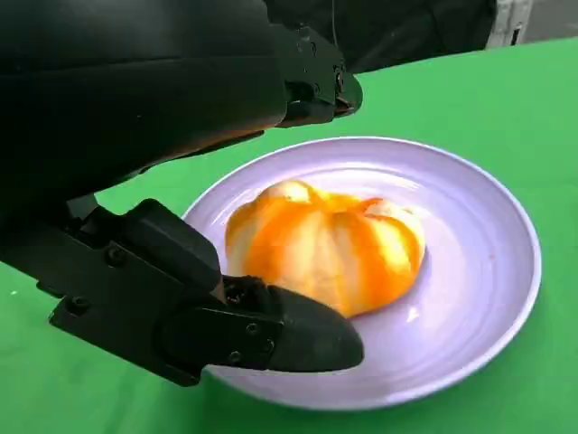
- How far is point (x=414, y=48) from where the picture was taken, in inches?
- 30.4 inches
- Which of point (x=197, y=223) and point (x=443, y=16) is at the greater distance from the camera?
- point (x=443, y=16)
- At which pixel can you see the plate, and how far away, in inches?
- (x=479, y=272), 7.4 inches
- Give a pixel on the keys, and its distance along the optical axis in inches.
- not in view
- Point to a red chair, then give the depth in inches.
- no red chair visible
